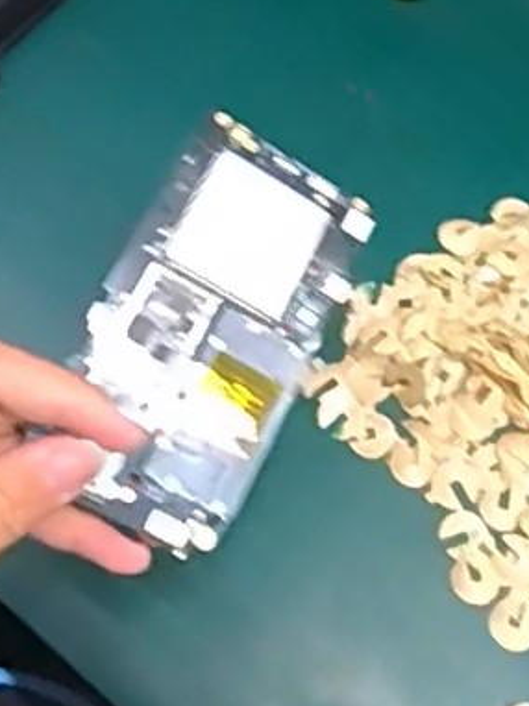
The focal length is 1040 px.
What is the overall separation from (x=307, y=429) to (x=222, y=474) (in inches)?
3.36

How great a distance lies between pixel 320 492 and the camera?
0.40m

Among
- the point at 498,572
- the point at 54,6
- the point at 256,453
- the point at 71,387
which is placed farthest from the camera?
the point at 54,6

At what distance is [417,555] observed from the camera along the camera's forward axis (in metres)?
0.39

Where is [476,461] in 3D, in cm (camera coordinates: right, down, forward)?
(7.9, 4.0, 39.5)

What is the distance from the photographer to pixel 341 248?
0.34 metres

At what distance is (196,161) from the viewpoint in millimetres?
327

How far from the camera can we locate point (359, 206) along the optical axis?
34.2 centimetres

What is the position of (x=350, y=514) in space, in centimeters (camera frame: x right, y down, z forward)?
(3.2, 5.9, 39.3)

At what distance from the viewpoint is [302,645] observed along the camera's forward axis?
37.5 cm

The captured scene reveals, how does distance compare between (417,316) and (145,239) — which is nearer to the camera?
(145,239)

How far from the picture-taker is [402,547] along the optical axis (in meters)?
0.39

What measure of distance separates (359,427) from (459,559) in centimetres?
6.0

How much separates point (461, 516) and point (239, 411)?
110 millimetres

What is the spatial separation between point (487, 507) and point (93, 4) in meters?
0.30

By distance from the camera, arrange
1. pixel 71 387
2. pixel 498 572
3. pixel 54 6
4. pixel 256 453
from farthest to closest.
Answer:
pixel 54 6
pixel 498 572
pixel 256 453
pixel 71 387

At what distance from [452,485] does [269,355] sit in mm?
106

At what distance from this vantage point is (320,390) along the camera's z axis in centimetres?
40.9

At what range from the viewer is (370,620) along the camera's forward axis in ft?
1.24

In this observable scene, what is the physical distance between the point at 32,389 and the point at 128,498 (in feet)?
0.16

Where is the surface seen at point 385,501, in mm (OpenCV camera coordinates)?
(45, 55, 394)

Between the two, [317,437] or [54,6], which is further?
[54,6]

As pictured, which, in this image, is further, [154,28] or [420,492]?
[154,28]
